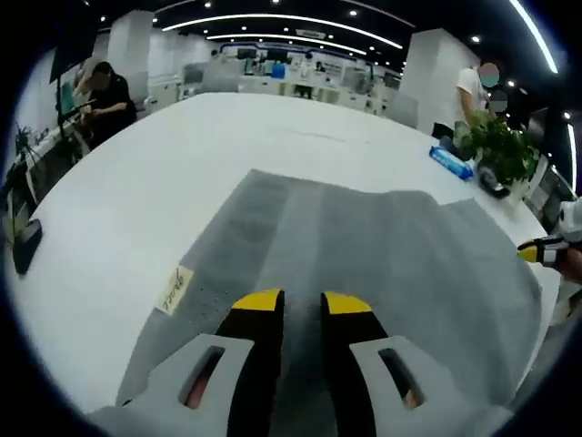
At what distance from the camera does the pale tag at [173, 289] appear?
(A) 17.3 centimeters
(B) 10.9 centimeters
B
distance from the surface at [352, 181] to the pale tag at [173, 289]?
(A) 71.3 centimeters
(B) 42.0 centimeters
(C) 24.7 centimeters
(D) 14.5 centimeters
C
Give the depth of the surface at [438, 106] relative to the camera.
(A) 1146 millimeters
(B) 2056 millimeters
B
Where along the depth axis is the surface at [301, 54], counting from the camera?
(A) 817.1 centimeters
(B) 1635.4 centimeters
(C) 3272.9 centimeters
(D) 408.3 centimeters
D
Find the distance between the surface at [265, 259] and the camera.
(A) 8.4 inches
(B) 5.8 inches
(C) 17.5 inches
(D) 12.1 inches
B
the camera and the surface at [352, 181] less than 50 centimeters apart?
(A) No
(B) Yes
B
